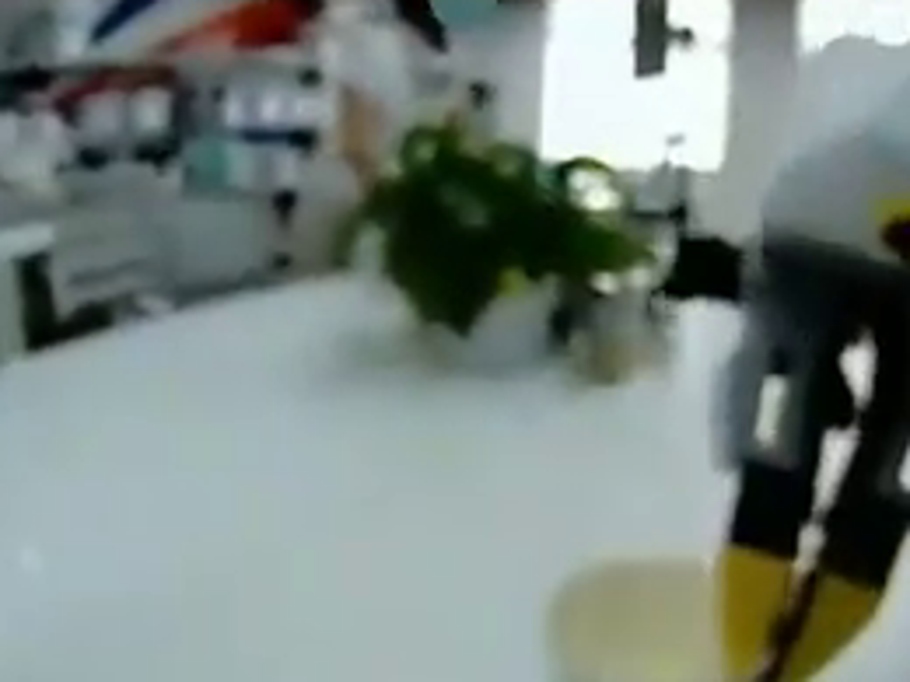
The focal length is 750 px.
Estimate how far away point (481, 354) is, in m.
0.955
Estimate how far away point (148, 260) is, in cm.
268.3
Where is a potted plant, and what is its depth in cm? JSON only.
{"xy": [491, 236], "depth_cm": 80.7}
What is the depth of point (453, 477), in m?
0.648
